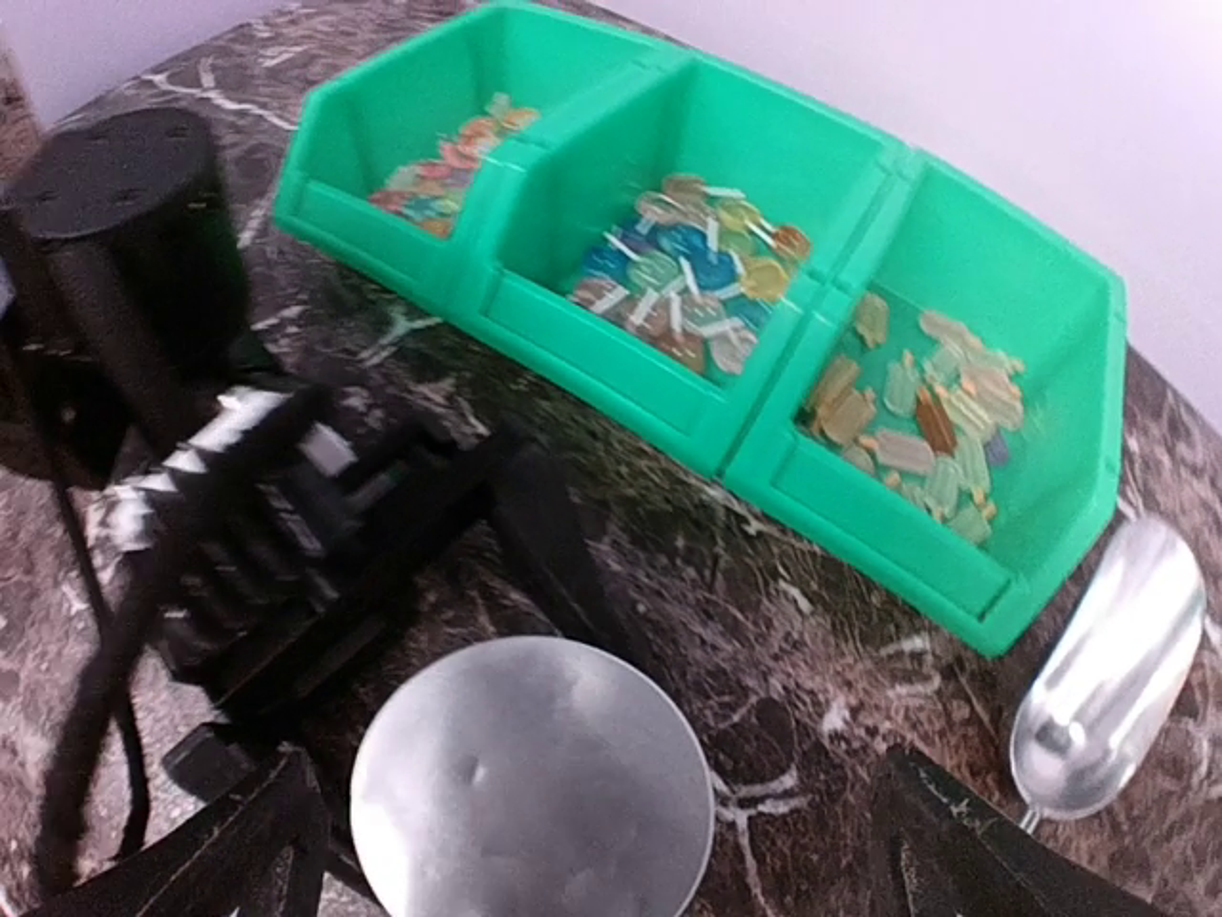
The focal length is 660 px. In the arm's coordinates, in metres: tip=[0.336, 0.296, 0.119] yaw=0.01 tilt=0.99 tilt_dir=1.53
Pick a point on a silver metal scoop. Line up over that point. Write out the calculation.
Silver metal scoop: pixel (1093, 715)
Spot straight below the gripper: (582, 798)
Gap right in the picture ≈ 0.186 m
Gap up in the picture ≈ 0.007 m
Picture right, in the arm's axes = (cos(yaw), sin(yaw)) = (cos(0.01), sin(0.01)) = (1.000, 0.010)
Picture up, in the arm's axes = (-sin(yaw), cos(yaw)) = (-0.010, 1.000)
Move = gap right × picture right + gap up × picture up = 0.186 × (1.000, 0.010) + 0.007 × (-0.010, 1.000) = (0.186, 0.009) m
New position = tip + move = (0.336, 0.296) + (0.186, 0.009) = (0.522, 0.305) m
Distance to move = √(0.186² + 0.009²) = 0.186 m
Lined up before the move (within 0.02 m)? 0.186 ≥ 0.02, so no
